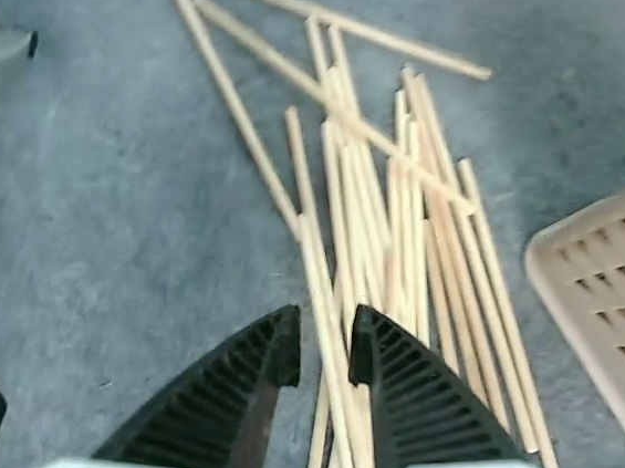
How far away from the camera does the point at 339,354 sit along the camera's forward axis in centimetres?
23.0

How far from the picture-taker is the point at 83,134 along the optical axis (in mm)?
259

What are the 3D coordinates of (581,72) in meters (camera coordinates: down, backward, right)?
(-0.091, -0.276, 0.152)

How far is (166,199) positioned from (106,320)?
63mm

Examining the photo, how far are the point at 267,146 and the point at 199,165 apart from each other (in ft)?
0.12

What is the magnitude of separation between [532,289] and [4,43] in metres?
0.28

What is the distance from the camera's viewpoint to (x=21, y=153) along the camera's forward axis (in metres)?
0.26

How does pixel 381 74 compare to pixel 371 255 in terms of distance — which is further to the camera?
pixel 381 74

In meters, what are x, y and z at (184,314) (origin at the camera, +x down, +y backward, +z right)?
(0.037, -0.235, -0.059)

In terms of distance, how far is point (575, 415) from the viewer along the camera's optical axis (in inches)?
8.94

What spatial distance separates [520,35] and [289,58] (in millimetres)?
134

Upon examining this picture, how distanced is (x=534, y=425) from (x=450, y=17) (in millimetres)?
221

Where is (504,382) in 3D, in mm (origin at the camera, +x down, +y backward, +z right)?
(69, -229, 89)

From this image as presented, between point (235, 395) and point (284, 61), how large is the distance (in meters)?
0.21

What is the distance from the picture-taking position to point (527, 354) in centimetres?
23.4

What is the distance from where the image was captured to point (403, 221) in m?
0.25

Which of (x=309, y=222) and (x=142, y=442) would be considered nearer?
(x=142, y=442)

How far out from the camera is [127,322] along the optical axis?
0.767 ft

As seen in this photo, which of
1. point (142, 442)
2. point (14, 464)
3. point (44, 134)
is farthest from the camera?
point (44, 134)

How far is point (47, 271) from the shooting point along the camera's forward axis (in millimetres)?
239

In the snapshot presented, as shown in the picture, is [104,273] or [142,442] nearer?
[142,442]

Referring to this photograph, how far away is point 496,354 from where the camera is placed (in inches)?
9.23

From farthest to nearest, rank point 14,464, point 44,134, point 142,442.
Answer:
point 44,134 > point 14,464 > point 142,442
